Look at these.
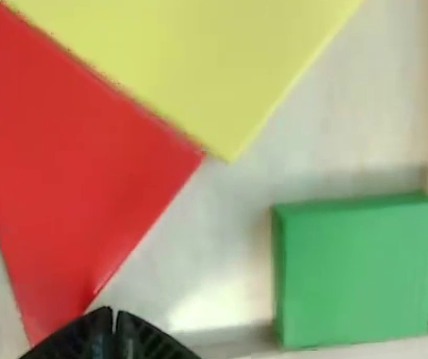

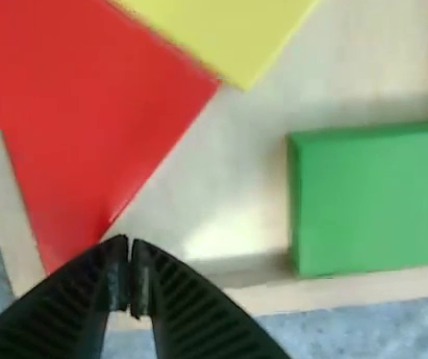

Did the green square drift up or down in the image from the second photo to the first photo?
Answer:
down
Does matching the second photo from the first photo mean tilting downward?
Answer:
yes
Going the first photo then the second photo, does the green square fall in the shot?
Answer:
no
